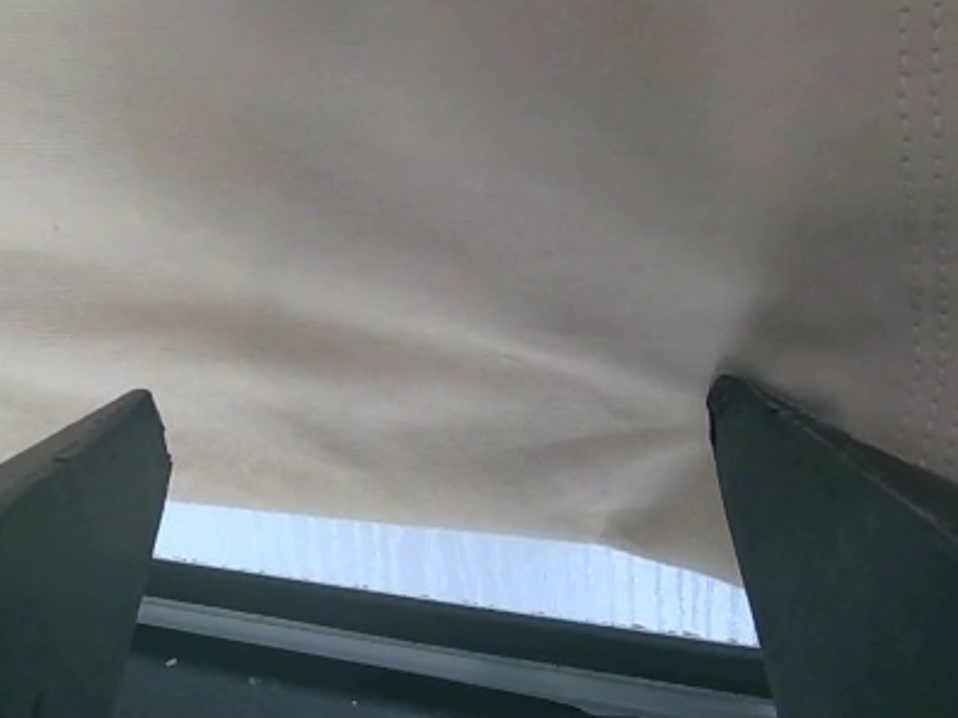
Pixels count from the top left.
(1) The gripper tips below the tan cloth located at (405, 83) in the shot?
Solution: Yes
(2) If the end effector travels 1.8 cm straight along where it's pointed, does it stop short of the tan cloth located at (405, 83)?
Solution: Yes
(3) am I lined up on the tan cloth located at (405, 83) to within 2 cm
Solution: No
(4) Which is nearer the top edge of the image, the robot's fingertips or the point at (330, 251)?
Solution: The point at (330, 251)
